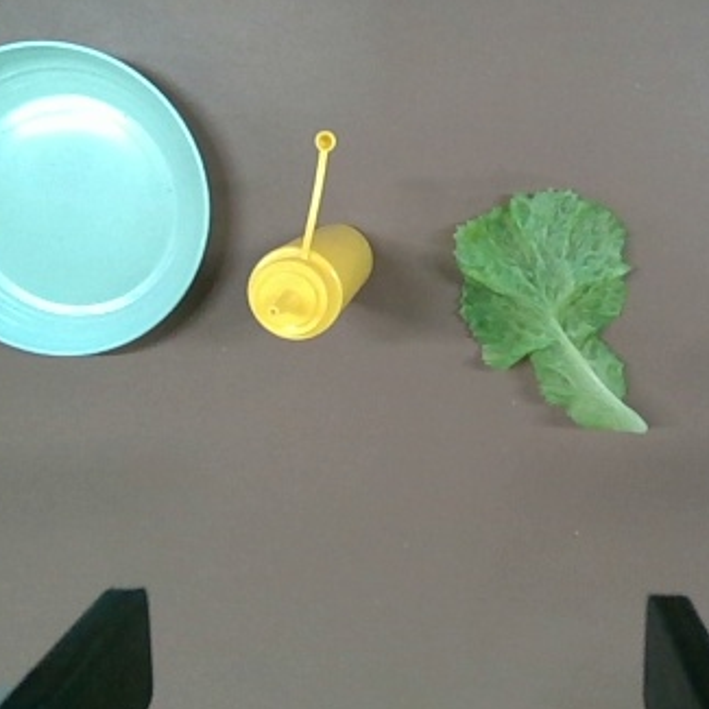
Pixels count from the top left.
How much approach distance remains between the fingertips and the green lettuce leaf (m)?
0.386 m.
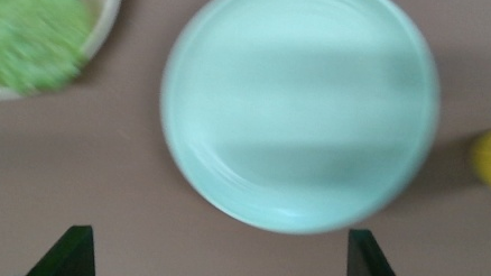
How much approach distance remains between the fingertips and the mint-green plate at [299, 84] (m)?
0.179 m.
